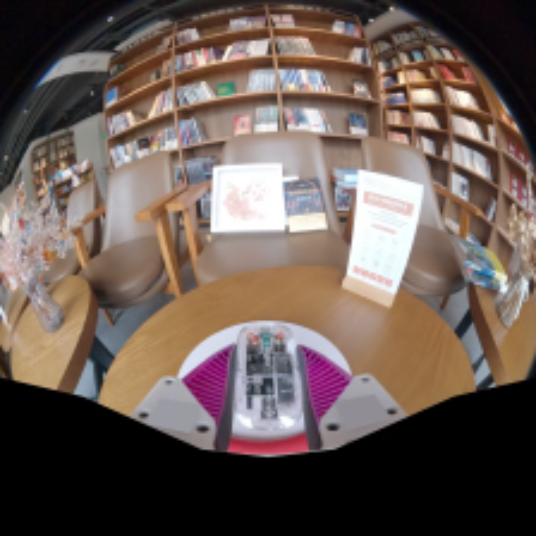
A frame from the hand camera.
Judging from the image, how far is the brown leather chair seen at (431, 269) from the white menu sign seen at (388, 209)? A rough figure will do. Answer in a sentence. The real-world distance between the brown leather chair seen at (431, 269) and the white menu sign seen at (388, 209) is approximately 47cm.
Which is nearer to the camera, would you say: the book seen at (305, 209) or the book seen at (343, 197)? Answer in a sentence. The nearer to the camera, of the book seen at (305, 209) and the book seen at (343, 197), is the book seen at (305, 209).
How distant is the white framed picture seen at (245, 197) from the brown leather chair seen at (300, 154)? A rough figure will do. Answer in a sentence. In the real scene, the brown leather chair seen at (300, 154) and the white framed picture seen at (245, 197) are separated by 32cm, point to point.
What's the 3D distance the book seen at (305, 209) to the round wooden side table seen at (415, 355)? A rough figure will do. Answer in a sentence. The vector from the book seen at (305, 209) to the round wooden side table seen at (415, 355) has a length of 68cm.
